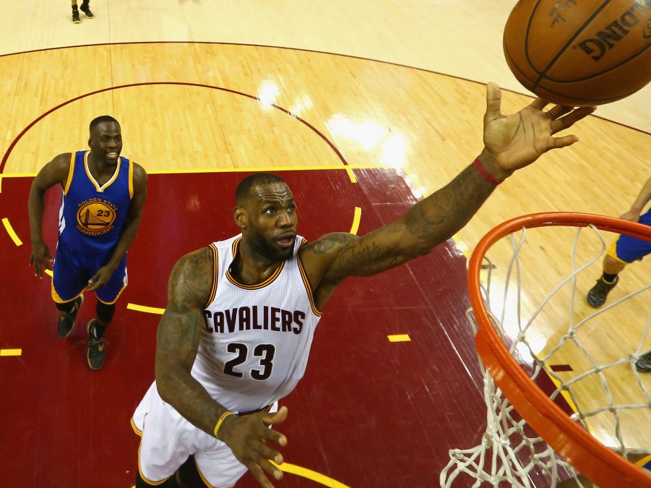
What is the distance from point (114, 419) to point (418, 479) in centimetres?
186

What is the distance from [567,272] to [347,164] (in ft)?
7.88

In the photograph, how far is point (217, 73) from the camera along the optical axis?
26.2 feet

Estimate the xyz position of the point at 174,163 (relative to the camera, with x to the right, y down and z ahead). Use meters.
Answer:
(-1.48, -0.79, 6.26)

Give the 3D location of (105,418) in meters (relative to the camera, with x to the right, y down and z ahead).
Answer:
(-1.34, 1.06, 3.91)

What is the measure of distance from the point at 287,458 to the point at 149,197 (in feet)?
9.45

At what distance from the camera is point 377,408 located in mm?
4158

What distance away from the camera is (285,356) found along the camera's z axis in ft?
9.13

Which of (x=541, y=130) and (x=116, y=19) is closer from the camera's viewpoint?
(x=541, y=130)

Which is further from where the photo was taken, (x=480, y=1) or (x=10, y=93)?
(x=480, y=1)

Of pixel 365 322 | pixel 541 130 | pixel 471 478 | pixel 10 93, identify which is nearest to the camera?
pixel 541 130

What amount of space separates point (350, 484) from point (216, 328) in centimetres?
161

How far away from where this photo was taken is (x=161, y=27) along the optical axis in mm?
8989

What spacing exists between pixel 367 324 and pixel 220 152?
107 inches

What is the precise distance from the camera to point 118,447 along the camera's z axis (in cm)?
376

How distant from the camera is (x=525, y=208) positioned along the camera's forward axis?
6199mm

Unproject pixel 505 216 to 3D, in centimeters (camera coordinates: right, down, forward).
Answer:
(172, -26, 606)

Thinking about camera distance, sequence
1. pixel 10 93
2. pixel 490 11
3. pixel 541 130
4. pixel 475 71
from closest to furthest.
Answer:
pixel 541 130 → pixel 10 93 → pixel 475 71 → pixel 490 11

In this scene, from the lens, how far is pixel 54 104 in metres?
7.00

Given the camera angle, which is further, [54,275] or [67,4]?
[67,4]

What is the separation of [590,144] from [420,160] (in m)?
2.27

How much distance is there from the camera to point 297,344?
2.78 m

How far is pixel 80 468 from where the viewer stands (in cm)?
364
